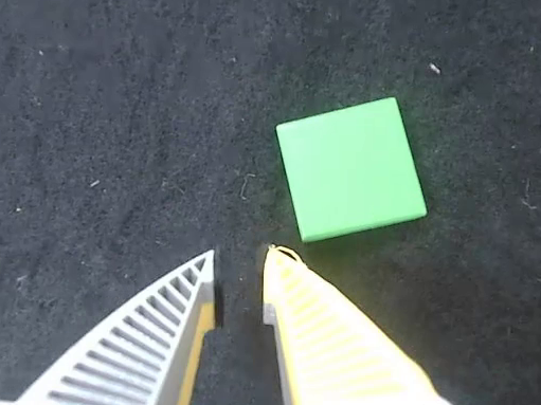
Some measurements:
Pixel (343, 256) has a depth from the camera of 0.142 metres.
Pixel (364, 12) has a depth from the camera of 0.153 metres.
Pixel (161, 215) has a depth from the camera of 0.148 metres.
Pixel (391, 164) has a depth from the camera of 0.136 metres.
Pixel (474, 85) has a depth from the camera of 0.146 metres.
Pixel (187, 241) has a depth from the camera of 0.146 metres.
